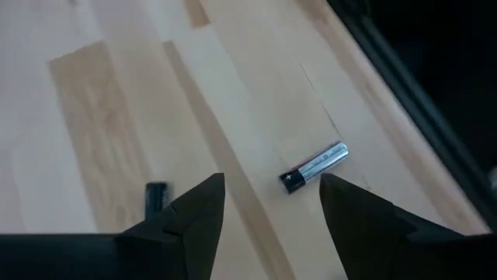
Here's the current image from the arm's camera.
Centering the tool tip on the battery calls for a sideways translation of 1.2 in right.
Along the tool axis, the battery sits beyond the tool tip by 2.1 in.
